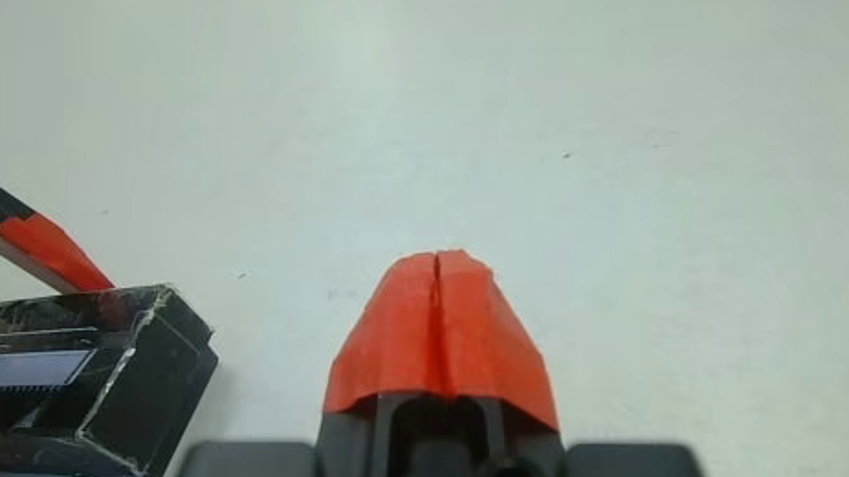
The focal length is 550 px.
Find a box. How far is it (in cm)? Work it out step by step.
Location: (145, 393)
Opposite edges: (26, 473), (39, 297)
Apparent size = √((39 − 26)² + (473 − 297)²) = 176 px
Physical size ≈ 5.5 cm
Distance from the camera = focal length × physical size / apparent size = 550 × 5.5 / 176 = 17.2 cm
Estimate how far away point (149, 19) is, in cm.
46.9
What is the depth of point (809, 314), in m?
0.17
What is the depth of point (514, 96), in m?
0.28
